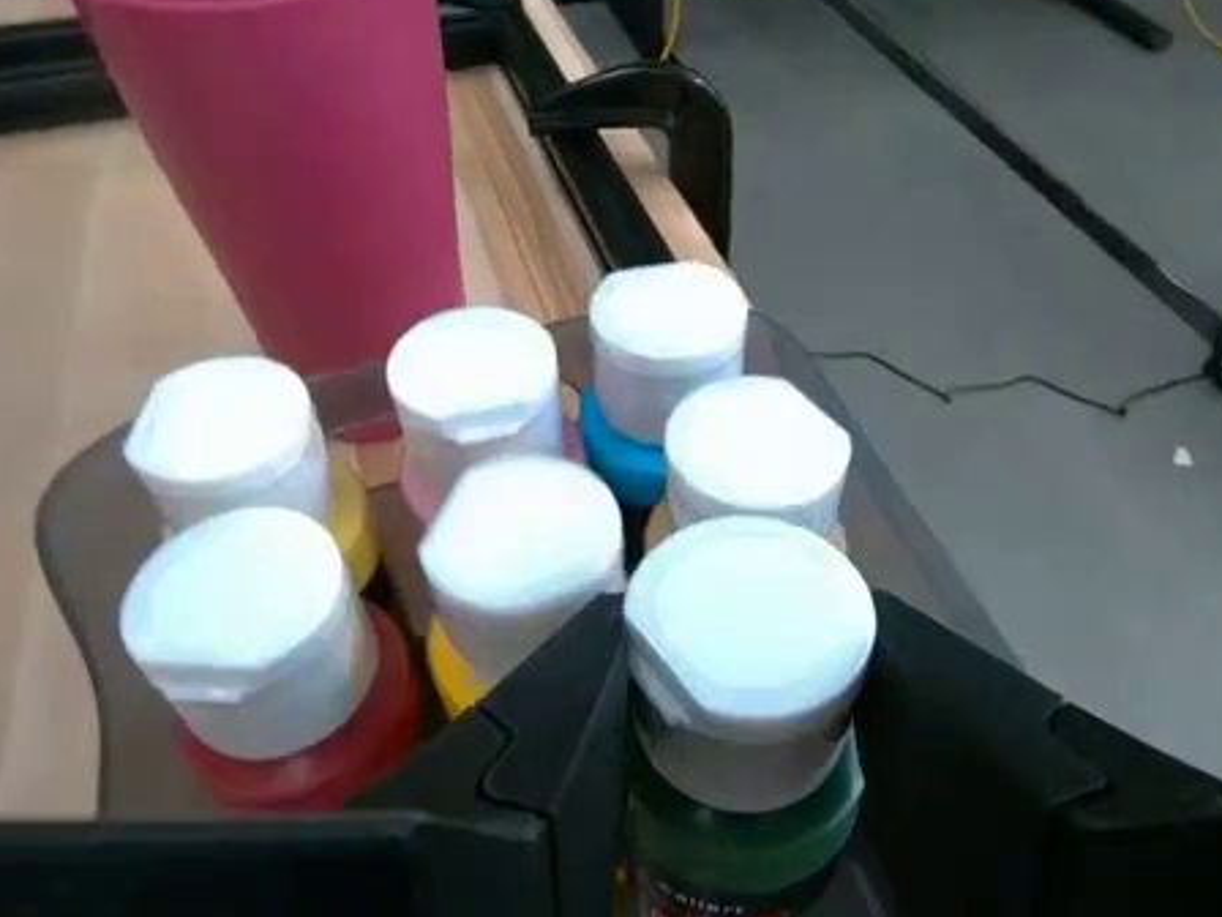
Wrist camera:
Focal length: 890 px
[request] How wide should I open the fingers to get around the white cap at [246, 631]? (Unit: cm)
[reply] 2.5 centimeters
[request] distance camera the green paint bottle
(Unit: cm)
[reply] 9.4 centimeters
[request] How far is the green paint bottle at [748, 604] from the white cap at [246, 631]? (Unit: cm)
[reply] 6.2 centimeters
